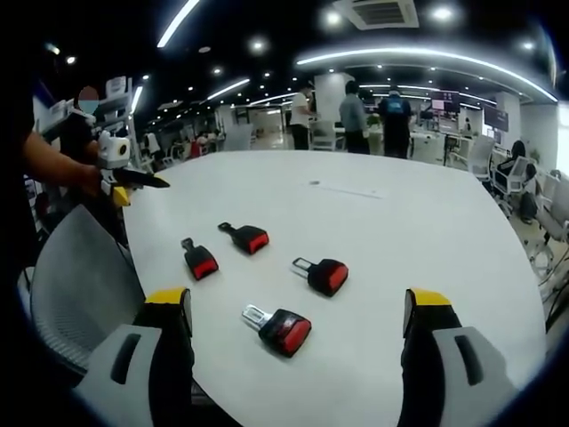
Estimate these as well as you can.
### What distance is there between point 288,285 and point 164,252, in centimeters? Round it.
~32 cm

### What's the camera depth reading for point 416,252, in centimeters? Round it.
~29 cm

### What's the camera's distance to point 288,285, in centimeters? Round it.
~27 cm

### How far is point 234,106 to point 268,214, in centimeters? Round it.
~659 cm

